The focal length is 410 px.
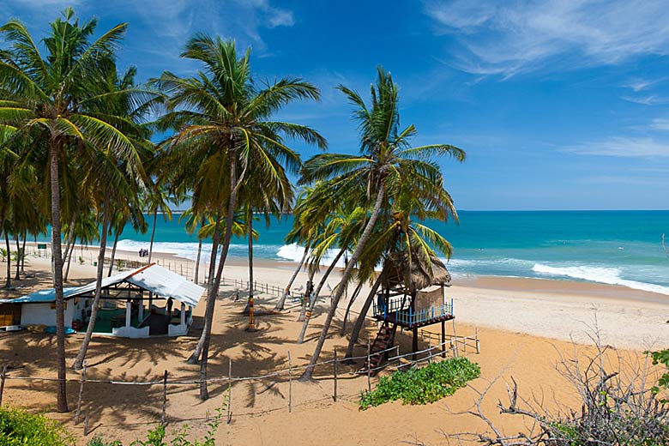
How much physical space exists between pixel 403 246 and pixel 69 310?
12990 mm

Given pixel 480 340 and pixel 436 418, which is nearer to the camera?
pixel 436 418

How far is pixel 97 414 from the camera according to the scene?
9445mm

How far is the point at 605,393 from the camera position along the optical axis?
4.52 meters

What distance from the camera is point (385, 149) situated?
11.5m

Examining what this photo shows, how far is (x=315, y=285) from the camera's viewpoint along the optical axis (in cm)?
3269

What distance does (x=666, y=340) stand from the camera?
1809 cm

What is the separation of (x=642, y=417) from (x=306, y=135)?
979cm

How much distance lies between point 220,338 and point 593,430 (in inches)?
561

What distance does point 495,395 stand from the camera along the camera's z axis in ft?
36.3

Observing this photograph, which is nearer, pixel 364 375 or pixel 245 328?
pixel 364 375

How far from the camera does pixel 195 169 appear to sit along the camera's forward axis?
479 inches

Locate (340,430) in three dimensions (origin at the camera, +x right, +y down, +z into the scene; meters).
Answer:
(0.13, 4.71, 9.25)

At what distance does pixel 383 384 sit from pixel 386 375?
211 centimetres

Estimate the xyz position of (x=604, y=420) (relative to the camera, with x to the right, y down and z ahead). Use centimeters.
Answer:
(289, 212, 438)

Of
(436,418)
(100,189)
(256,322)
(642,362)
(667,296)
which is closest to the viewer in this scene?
(436,418)

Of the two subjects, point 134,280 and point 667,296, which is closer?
point 134,280

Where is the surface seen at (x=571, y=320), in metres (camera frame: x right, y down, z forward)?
(12.56, 5.16, 21.64)

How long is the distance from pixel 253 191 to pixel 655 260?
51.8 m

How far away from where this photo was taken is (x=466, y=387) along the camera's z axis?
37.5ft

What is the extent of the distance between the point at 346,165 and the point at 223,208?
5870 mm

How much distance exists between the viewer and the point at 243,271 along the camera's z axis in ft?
131

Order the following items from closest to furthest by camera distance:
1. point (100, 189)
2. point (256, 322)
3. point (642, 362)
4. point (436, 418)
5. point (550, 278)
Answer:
point (436, 418) < point (100, 189) < point (642, 362) < point (256, 322) < point (550, 278)
